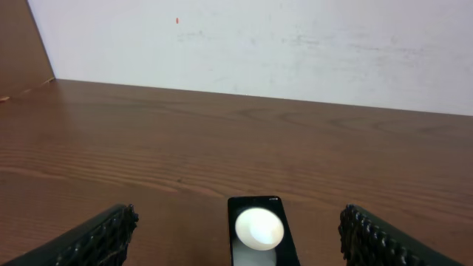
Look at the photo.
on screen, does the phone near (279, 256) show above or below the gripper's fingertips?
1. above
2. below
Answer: 2. below
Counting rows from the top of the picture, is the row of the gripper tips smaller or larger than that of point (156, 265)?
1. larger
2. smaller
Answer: 2. smaller
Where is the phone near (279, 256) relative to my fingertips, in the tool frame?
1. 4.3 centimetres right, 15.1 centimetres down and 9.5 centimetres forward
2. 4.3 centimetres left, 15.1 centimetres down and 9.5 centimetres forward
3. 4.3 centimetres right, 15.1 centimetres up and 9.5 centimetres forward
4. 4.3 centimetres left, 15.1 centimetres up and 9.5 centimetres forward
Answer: 1. 4.3 centimetres right, 15.1 centimetres down and 9.5 centimetres forward
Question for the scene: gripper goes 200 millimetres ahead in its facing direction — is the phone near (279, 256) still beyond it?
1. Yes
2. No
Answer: 2. No
